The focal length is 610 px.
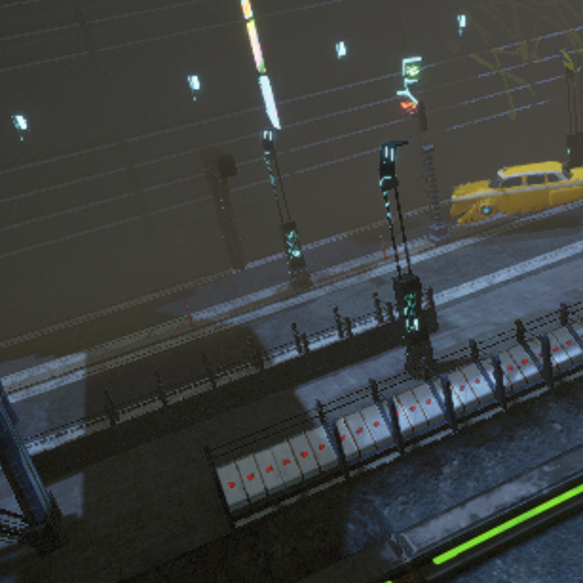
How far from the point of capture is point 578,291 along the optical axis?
16.3 m

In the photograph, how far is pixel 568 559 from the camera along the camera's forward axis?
10.2 metres

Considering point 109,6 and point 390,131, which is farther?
point 390,131

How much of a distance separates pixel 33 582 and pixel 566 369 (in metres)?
11.3

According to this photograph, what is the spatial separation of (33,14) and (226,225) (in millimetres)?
9621

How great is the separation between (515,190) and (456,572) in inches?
559

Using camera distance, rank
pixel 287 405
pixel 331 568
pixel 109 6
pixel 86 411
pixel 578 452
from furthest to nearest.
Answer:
1. pixel 109 6
2. pixel 86 411
3. pixel 287 405
4. pixel 578 452
5. pixel 331 568

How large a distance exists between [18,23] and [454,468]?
1935 centimetres

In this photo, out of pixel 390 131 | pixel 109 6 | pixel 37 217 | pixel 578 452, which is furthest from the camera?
pixel 390 131

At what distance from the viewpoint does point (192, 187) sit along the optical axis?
23.7 metres

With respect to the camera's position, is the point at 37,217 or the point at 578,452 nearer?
the point at 578,452

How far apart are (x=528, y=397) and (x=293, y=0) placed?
17.4 metres

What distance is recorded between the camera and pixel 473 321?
16.2 m

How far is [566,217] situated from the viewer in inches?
852

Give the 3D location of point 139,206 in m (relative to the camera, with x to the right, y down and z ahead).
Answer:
(-5.66, -3.28, 23.37)

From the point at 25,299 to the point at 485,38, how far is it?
21.6 m

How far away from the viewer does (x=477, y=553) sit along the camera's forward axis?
415 inches

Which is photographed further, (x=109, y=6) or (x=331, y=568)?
(x=109, y=6)

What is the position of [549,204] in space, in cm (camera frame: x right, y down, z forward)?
(907, -307, 2054)

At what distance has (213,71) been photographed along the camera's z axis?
2284 cm

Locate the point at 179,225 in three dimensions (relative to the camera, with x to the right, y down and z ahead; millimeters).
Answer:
(-4282, -2639, 24004)

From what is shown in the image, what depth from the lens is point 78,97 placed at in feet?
71.6

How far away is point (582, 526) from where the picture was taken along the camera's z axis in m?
10.7
